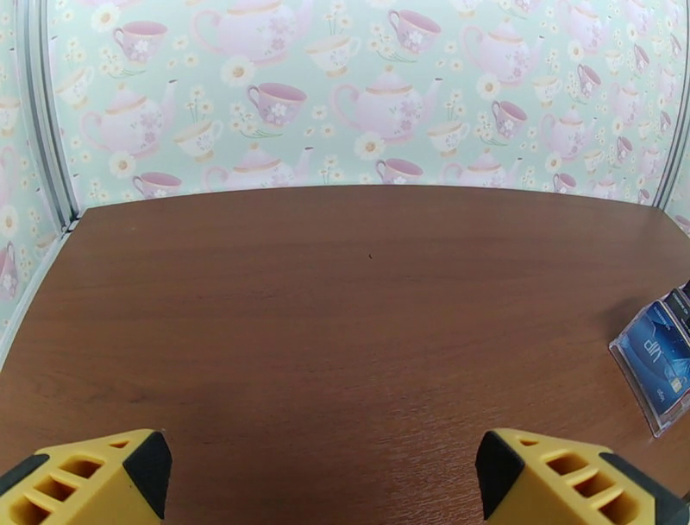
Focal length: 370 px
Relative to the camera, pixel (258,123) sits at a depth of 381 millimeters.
The distance from the camera to pixel (539,281) is 305 millimeters.
From where the picture was taken, pixel (188,224) is about 344 millimeters away.
Checking pixel (406,456) against pixel (605,255), the one with less depth is pixel (406,456).
Given pixel (119,439) and pixel (293,268), the farther one from the lens is pixel (293,268).
